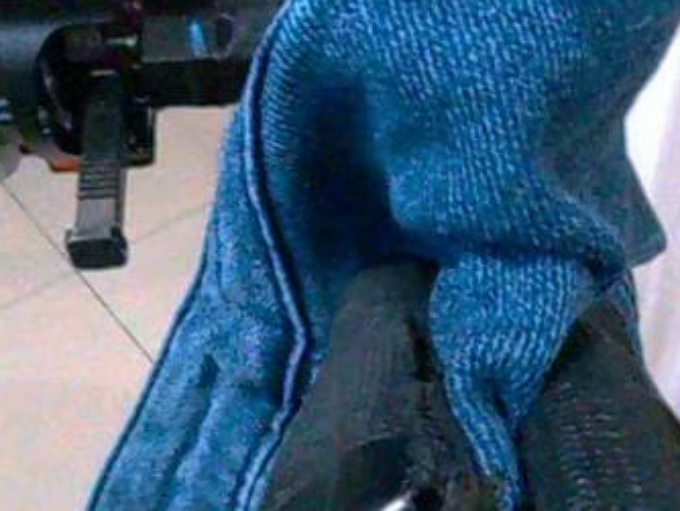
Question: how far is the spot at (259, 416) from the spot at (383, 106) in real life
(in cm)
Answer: approx 6 cm

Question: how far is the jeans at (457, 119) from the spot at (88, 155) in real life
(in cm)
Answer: approx 14 cm

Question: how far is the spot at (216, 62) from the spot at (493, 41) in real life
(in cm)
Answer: approx 14 cm

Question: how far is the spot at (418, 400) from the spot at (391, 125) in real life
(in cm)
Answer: approx 3 cm

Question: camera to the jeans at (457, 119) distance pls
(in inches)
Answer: The camera is 3 in from the jeans at (457, 119).

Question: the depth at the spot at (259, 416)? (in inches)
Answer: The depth is 5 in.

